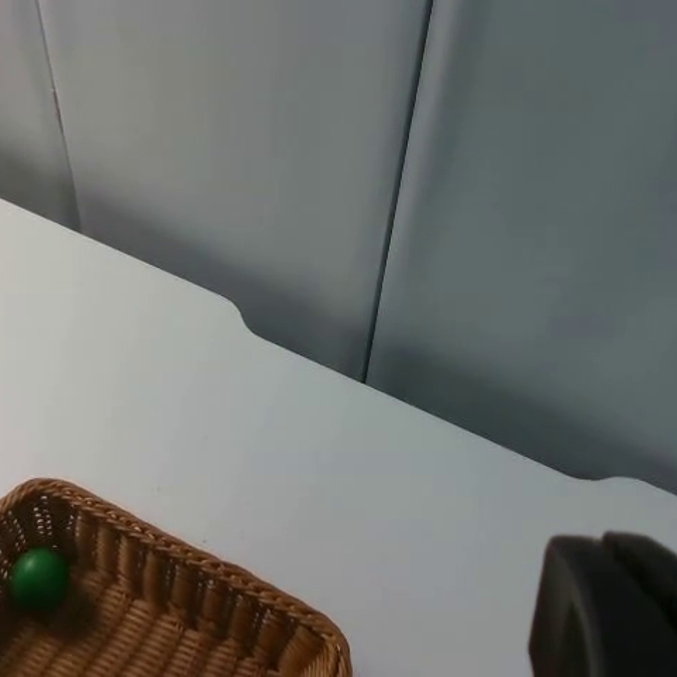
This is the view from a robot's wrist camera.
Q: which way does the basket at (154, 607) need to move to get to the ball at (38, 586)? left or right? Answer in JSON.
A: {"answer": "left"}
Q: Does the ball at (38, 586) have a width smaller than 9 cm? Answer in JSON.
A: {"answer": true}
